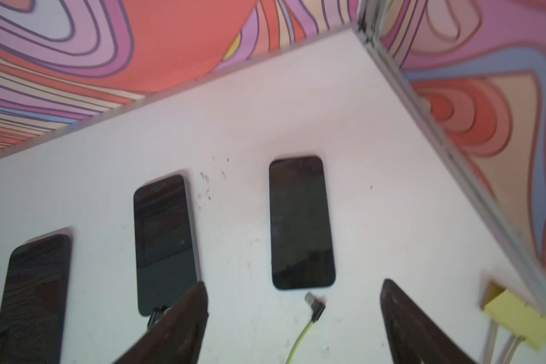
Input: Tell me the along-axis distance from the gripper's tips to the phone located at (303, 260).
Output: approximately 0.118m
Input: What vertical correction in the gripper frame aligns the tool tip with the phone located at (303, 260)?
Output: 0.111m down
